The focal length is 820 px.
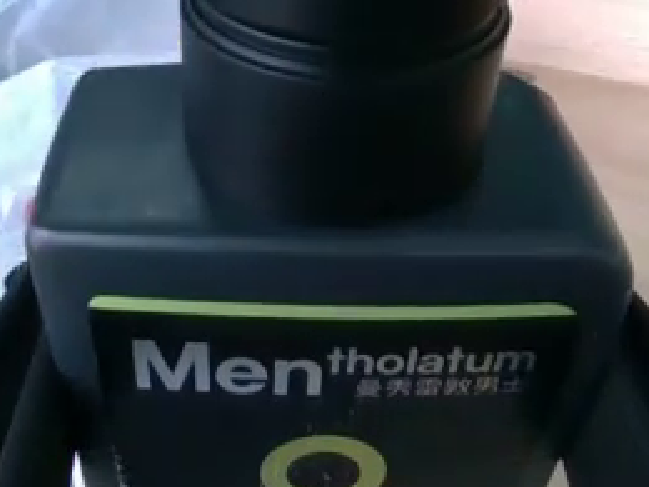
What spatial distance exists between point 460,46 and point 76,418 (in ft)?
0.200

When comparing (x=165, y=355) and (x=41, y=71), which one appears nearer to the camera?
(x=165, y=355)

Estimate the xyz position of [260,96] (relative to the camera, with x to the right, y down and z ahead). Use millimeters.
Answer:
(-6, -14, 77)

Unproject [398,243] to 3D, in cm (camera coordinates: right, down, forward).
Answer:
(0.7, 0.0, 8.4)

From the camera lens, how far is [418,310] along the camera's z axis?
8.7 cm

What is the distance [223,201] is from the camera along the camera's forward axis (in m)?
0.086

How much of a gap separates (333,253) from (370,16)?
0.079 feet

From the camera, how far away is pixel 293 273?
0.274ft

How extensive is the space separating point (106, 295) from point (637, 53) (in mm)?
523

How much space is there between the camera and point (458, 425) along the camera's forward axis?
0.098 metres

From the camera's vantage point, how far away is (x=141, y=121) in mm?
97

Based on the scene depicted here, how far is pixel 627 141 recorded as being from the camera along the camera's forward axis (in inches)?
18.70

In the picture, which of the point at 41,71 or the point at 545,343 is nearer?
the point at 545,343

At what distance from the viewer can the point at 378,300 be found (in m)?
0.086

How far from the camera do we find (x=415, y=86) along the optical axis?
0.076m

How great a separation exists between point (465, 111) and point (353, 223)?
0.61 inches

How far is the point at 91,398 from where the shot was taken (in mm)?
93

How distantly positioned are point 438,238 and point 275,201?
0.056ft

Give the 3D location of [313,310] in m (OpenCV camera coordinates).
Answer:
(-0.001, 0.007, 0.086)

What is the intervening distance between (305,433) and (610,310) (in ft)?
0.122

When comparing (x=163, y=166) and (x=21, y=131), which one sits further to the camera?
(x=21, y=131)
